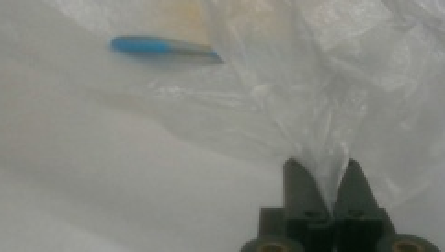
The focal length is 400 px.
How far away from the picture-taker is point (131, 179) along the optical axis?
0.220 meters

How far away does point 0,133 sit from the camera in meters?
0.264

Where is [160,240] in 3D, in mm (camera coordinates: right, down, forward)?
(-29, 55, 195)

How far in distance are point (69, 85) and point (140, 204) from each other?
11.5cm

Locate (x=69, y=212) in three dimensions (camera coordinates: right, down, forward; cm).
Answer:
(-7.8, 4.5, 21.7)

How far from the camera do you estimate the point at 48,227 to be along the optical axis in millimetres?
214

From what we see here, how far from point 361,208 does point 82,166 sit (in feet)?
0.618

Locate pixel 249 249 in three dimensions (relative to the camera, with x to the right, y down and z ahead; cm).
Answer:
(0.5, 2.2, 7.0)

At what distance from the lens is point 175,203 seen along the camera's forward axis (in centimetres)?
20.5

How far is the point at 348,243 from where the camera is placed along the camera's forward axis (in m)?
0.076

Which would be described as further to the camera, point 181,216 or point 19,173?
point 19,173

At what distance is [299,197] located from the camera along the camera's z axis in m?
0.087

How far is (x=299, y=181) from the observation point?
0.094 m

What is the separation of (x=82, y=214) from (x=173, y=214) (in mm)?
49

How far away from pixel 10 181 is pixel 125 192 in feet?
0.230

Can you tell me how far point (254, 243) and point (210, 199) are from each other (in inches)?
5.20

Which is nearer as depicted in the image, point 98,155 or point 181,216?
point 181,216

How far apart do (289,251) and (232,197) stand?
13.4 cm

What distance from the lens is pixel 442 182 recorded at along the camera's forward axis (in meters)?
0.186

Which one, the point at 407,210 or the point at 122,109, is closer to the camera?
the point at 407,210

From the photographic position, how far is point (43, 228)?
21.4 cm
